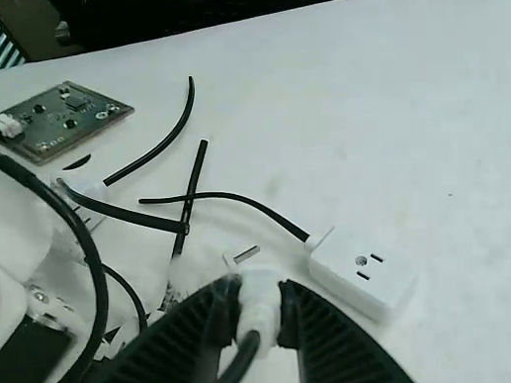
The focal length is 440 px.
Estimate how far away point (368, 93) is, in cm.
30.7
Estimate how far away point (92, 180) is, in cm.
29.9
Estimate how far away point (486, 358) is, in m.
0.199
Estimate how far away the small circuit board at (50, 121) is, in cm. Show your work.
Physical size ≈ 8.3 cm
Edge pixels: (7, 146), (100, 93)
Size in the image = sqrt((100 - 7)^2 + (146 - 93)^2) = 107 px
Depth = focal length * physical size / size in the image = 440 * 8.3 / 107 = 34.1 cm
